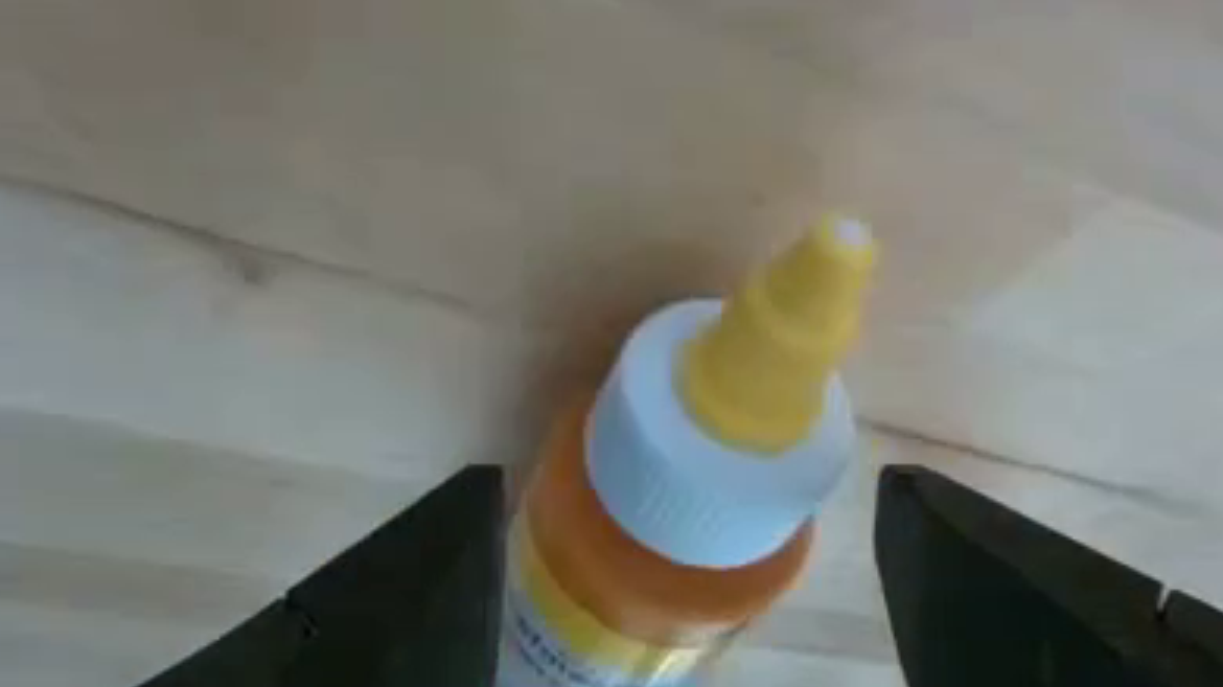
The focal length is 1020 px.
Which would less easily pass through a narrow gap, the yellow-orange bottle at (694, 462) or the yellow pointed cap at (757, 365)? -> the yellow-orange bottle
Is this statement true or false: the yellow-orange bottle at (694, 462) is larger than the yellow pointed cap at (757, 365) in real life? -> true
